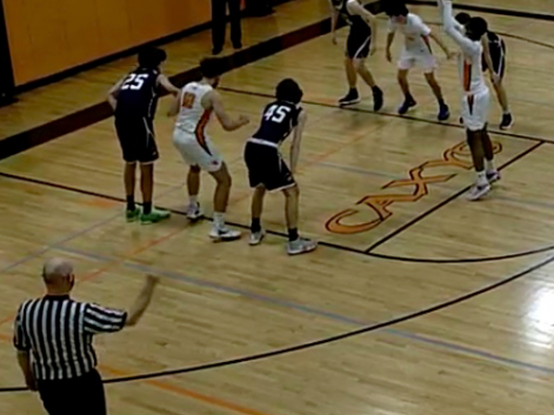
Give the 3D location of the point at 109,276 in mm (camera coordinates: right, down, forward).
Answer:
(-1382, 573, 10075)

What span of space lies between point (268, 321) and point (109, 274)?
170cm

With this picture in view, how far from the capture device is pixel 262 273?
32.5ft

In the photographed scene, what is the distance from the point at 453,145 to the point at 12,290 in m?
4.81

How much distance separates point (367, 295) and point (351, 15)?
4714 millimetres

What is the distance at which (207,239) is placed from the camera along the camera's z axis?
10.6m

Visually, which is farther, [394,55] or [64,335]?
[394,55]

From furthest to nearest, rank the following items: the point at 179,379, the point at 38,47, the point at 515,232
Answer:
the point at 38,47 → the point at 515,232 → the point at 179,379

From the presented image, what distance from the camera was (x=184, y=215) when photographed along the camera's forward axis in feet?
36.7

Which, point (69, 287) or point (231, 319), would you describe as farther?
point (231, 319)

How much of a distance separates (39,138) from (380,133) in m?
3.86

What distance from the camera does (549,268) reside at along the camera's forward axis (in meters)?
9.58

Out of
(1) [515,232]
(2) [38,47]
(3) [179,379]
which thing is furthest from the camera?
(2) [38,47]

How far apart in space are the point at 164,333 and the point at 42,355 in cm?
275

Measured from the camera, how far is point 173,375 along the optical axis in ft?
27.8

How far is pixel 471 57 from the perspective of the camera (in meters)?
10.6

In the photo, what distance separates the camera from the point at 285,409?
7909 mm

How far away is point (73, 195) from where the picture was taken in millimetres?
11888

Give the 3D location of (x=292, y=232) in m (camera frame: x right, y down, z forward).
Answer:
(0.13, 0.20, 10.08)

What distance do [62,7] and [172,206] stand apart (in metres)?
5.35

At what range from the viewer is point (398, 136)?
12.7m

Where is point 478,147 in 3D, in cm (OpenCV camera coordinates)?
(179, -53, 1080)

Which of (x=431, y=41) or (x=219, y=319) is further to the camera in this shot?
(x=431, y=41)
